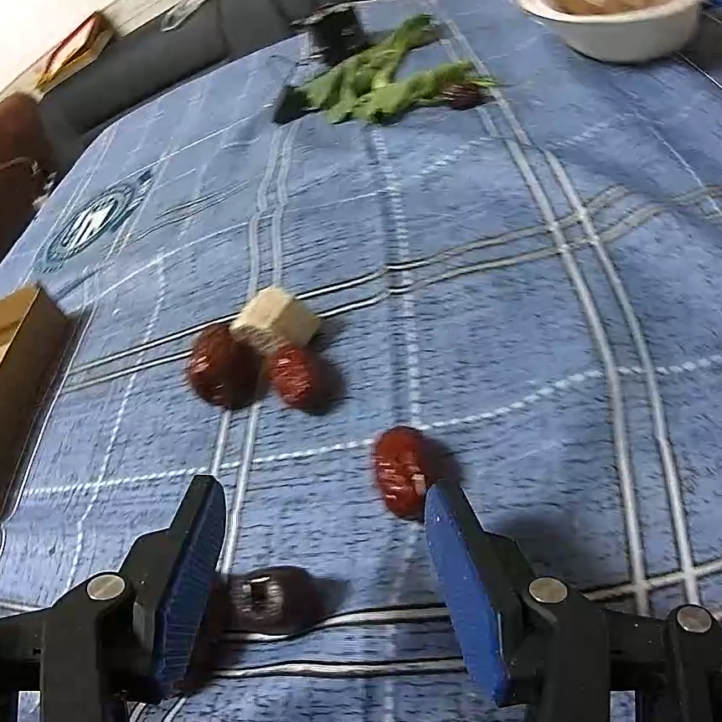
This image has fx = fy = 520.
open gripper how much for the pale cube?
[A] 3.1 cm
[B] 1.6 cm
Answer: [A] 3.1 cm
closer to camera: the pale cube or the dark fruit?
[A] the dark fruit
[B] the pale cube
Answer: [A] the dark fruit
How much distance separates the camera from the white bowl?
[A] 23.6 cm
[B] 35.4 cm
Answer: [A] 23.6 cm
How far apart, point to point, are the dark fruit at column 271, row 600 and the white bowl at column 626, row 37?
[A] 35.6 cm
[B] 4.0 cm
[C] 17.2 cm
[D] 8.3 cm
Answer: [A] 35.6 cm
